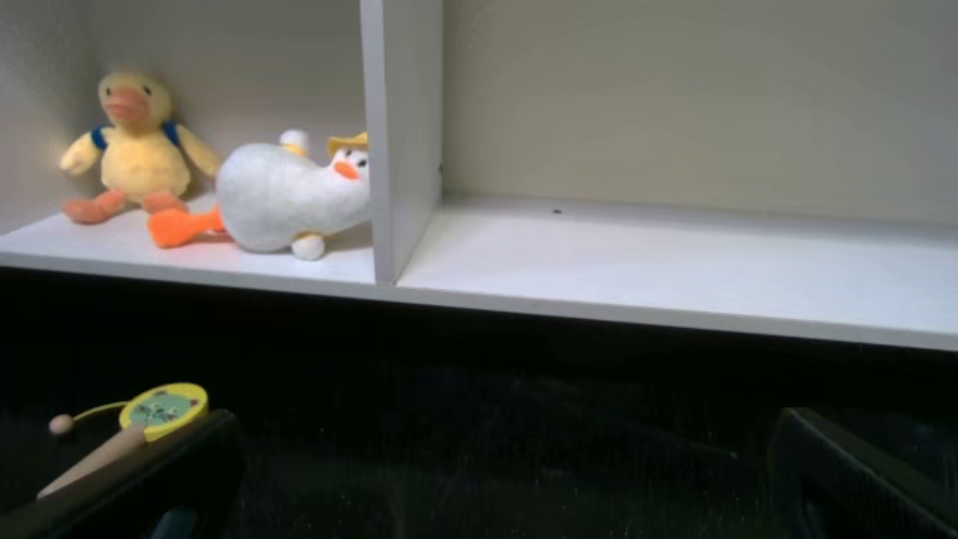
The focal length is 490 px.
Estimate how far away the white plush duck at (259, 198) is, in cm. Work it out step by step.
Real size ~ 7.5 cm
Edge pixels: (257, 251), (262, 143)
Apparent size = sqrt((262 - 257)**2 + (251 - 143)**2) = 108 px
Depth = focal length * real size / apparent size = 490 * 7.5 / 108 = 34.0 cm
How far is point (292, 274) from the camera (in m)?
0.331
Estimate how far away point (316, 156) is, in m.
0.436
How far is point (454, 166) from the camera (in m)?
0.487
